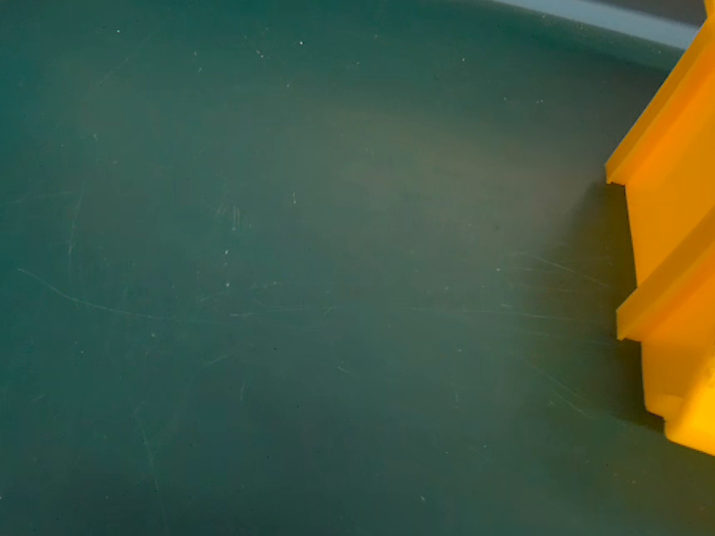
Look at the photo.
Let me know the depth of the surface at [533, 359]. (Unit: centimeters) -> 22.0 cm
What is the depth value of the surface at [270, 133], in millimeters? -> 266 mm
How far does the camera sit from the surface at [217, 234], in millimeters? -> 223 mm
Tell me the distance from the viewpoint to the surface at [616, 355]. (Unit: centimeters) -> 23.0 cm
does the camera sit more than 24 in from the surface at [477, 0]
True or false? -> false
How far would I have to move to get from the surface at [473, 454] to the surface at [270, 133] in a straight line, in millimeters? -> 160 mm
